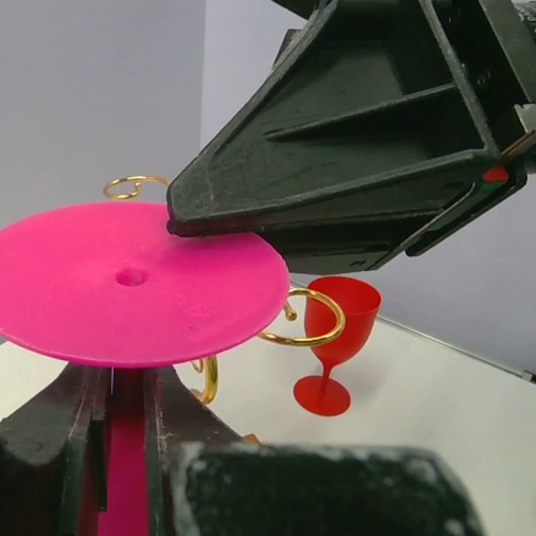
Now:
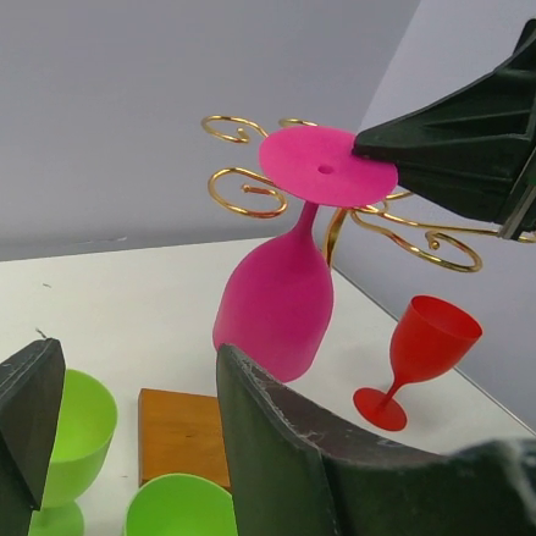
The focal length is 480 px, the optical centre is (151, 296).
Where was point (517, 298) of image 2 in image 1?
hidden
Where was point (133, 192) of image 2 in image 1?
hidden
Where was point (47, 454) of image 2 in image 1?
on the gripper
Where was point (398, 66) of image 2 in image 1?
[214, 54]
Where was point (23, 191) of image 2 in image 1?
out of view
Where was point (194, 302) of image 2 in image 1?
hidden
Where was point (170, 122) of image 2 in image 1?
[14, 193]
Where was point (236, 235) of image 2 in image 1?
hidden
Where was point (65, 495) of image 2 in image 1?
out of view
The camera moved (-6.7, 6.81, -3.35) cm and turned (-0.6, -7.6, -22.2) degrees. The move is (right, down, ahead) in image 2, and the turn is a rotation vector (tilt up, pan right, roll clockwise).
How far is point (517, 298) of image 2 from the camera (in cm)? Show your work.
Match in image 1: hidden, so can't triangulate
Depth by eye: about 75.1 cm
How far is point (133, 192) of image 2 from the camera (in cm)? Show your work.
Match in image 1: hidden, so can't triangulate
Depth by eye: about 82.1 cm
